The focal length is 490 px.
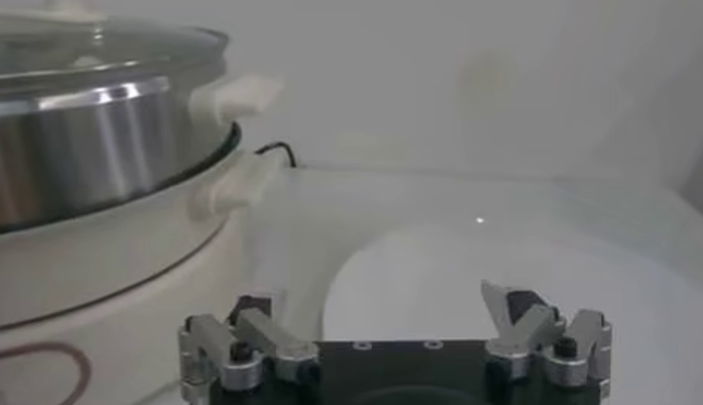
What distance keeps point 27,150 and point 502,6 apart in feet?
1.807

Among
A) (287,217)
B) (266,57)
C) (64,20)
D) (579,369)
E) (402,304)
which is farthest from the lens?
(266,57)

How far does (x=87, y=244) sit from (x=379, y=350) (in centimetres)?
18.0

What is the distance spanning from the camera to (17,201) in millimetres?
235

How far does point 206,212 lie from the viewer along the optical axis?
322 mm

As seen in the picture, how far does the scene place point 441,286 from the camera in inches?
17.47

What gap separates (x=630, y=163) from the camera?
2.188 feet

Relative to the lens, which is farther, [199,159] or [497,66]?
[497,66]

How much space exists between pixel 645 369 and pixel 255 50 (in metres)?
0.564

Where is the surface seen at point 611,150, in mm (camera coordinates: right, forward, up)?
(357, 662, 72)

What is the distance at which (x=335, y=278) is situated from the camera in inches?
16.72

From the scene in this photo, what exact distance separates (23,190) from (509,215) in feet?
1.609

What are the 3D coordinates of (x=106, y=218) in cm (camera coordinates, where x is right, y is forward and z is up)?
(-13.0, 26.3, -0.9)

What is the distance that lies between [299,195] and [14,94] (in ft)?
1.379

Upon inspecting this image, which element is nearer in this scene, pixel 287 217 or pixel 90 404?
pixel 90 404

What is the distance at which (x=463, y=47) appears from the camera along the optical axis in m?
0.628

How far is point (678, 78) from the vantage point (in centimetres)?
61.4

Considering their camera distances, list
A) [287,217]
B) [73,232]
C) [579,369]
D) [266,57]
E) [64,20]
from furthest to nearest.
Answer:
[266,57], [287,217], [64,20], [73,232], [579,369]

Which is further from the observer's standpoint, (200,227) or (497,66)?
(497,66)

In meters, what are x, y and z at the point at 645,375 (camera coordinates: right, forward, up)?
(0.210, 0.348, -0.124)

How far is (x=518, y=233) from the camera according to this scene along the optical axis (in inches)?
20.56

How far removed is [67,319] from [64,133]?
0.101 m

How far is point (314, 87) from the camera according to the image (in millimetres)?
672
